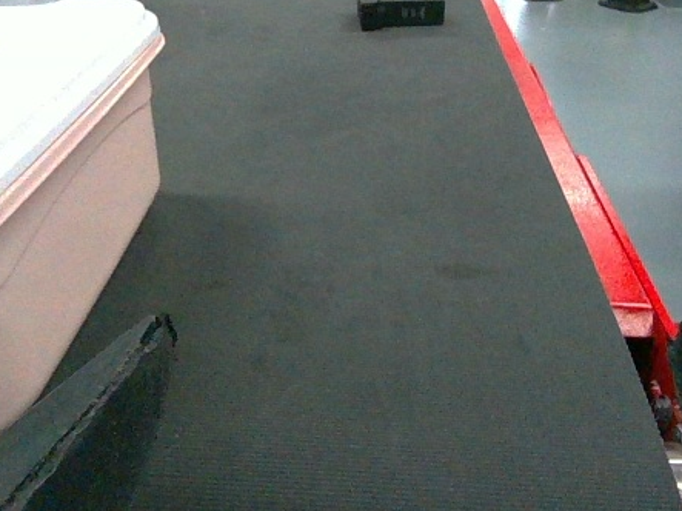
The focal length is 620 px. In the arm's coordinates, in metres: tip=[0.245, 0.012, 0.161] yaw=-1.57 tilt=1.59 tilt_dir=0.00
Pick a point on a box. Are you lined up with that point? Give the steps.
Box: at (14, 273)
Going straight down, the gripper lands: below the image
Offset right in the image ≈ -0.180 m
Offset up in the image ≈ 0.162 m
Image right, in the arm's axes = (cos(yaw), sin(yaw)) = (cos(-1.57), sin(-1.57)) = (0.001, -1.000)
Image up, in the arm's axes = (-sin(yaw), cos(yaw)) = (1.000, 0.001)
Move = offset right × image right + offset up × image up = -0.180 × (0.001, -1.000) + 0.162 × (1.000, 0.001) = (0.162, 0.180) m
Goal = tip + move = (0.245, 0.012) + (0.162, 0.180) = (0.407, 0.192) m
Distance to move = √(0.162² + 0.180²) = 0.242 m
Lined up (within 0.02 m)? 0.242 ≥ 0.02, so no
